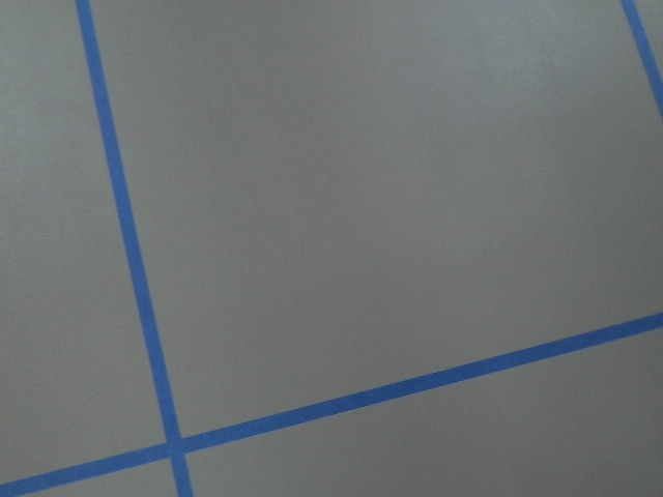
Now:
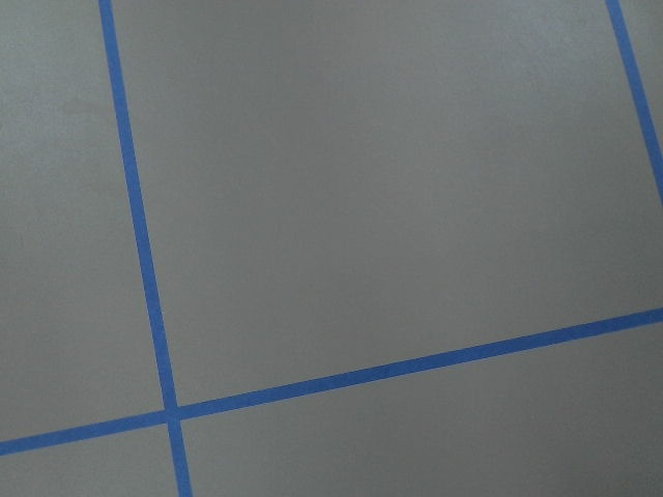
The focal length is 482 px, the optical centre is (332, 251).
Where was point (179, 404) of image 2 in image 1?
[183, 435]
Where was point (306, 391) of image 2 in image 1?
[324, 412]
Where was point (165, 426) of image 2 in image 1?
[168, 461]
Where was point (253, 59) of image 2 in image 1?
[249, 51]
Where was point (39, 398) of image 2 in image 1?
[20, 437]
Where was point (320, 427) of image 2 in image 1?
[342, 451]
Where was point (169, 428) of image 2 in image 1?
[173, 463]
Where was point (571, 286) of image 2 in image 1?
[600, 282]
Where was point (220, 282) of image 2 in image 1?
[223, 295]
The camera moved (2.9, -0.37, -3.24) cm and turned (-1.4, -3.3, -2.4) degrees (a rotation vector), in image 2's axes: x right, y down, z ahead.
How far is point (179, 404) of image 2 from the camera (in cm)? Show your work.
In image 1: (183, 435)
Lens distortion: small
Without the rotation = (183, 435) rotated by (1.4, 3.3, 2.4) degrees = (207, 413)
Parallax in x = 207 - 179 = 28 px
Pixels from centre = 207 - 332 = -125 px
Depth = (focal length * move right - pixels from centre * move ahead) / parallax = (482 * 2.9 - (-125) * (-3.24)) / 28 = (1397.8 - 405) / 28 = 992.8 / 28 = 35.5 cm
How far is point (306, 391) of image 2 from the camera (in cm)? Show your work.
In image 1: (324, 412)
Lens distortion: small
Without the rotation = (324, 412) rotated by (1.4, 3.3, 2.4) degrees = (345, 399)
Parallax in x = 345 - 306 = 39 px
Pixels from centre = 345 - 332 = 13 px
Depth = (focal length * move right - pixels from centre * move ahead) / parallax = (482 * 2.9 - 13 * (-3.24)) / 39 = (1397.8 - (-42.12)) / 39 = 1439.92 / 39 = 36.9 cm
